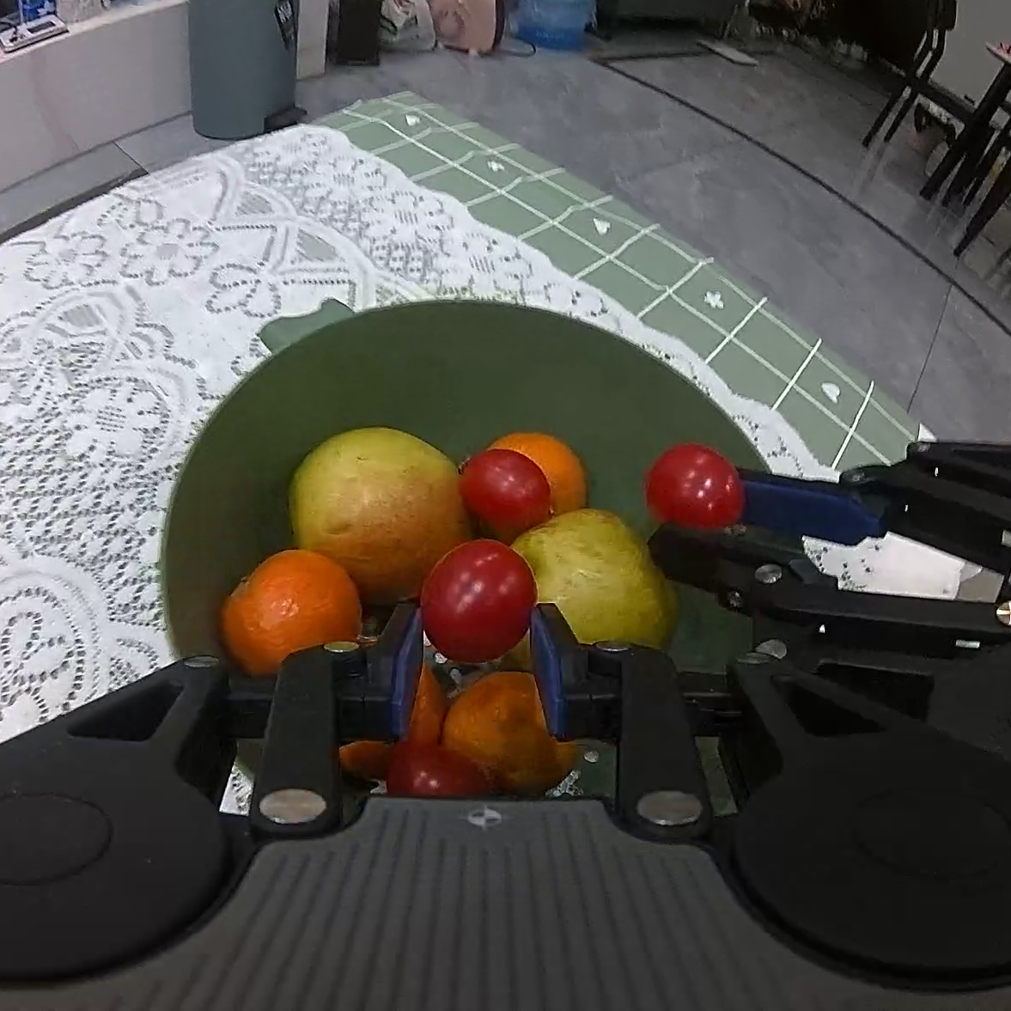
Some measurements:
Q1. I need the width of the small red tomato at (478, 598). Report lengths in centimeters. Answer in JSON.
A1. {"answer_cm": 3.0}

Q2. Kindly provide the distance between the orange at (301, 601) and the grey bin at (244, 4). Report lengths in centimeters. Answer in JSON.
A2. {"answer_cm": 130.9}

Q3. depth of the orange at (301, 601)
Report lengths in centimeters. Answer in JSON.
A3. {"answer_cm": 17.5}

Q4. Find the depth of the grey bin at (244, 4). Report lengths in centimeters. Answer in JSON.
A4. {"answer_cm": 96.1}

